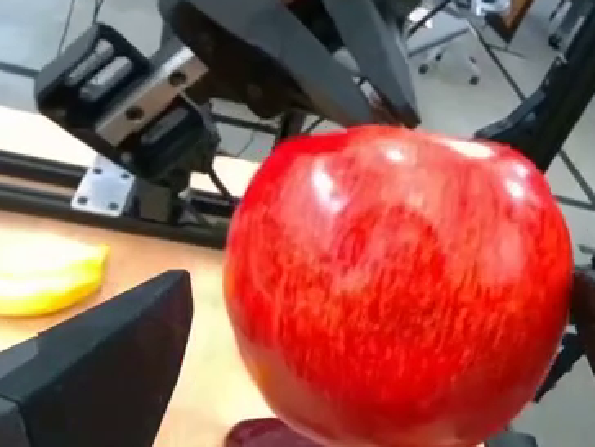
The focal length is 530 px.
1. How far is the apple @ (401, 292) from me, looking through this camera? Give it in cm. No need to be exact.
9
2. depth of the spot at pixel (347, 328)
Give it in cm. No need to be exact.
9
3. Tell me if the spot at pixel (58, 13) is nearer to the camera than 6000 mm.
yes
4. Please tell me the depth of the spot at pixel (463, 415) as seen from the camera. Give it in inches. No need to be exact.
4
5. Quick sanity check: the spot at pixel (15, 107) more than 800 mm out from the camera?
yes
